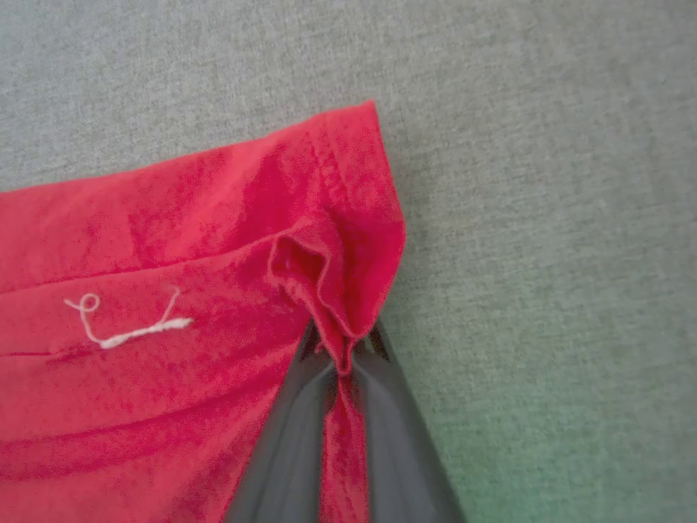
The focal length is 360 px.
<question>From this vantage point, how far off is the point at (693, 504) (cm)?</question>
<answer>8.2 centimetres</answer>
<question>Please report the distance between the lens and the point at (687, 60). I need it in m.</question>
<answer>0.094 metres</answer>
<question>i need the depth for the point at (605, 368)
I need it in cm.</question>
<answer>8.7 centimetres</answer>
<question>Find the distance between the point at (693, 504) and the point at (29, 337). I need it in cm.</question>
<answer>18.2 centimetres</answer>
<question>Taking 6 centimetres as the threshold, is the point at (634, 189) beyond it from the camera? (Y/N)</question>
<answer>Y</answer>
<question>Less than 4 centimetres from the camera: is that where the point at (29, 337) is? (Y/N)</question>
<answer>N</answer>
